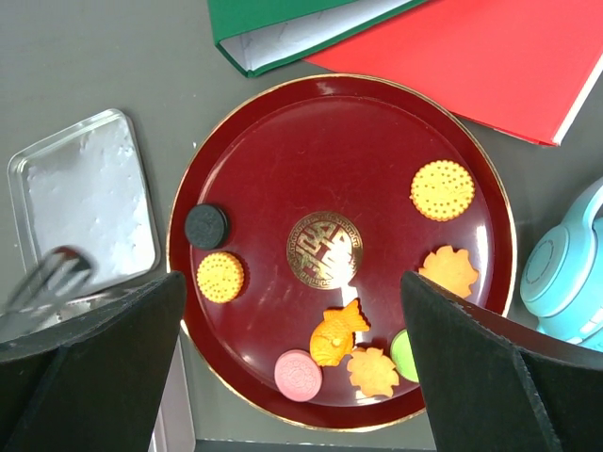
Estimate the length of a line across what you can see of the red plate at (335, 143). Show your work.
True span: about 29.9 cm
Opposite edges: (222, 380), (450, 115)
Apparent span = sqrt((450 - 222)^2 + (380 - 115)^2) = 350 px
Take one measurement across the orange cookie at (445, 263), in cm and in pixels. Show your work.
True span: about 3.8 cm
Opposite edges: (430, 254), (475, 280)
Apparent span = sqrt((475 - 430)^2 + (280 - 254)^2) = 52 px
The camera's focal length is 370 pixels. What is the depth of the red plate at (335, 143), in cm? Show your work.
Distance from the camera = focal length * true span / apparent span = 370 * 29.9 / 350 = 31.6 cm
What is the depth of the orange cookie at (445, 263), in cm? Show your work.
Distance from the camera = focal length * true span / apparent span = 370 * 3.8 / 52 = 27.0 cm
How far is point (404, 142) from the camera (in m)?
0.31
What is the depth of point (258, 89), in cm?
35.9
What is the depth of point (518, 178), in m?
0.29
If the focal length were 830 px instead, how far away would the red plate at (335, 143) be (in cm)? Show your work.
Distance from the camera = focal length * true span / apparent span = 830 * 29.9 / 350 = 70.9 cm
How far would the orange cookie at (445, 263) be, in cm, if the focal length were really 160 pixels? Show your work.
Distance from the camera = focal length * true span / apparent span = 160 * 3.8 / 52 = 11.7 cm
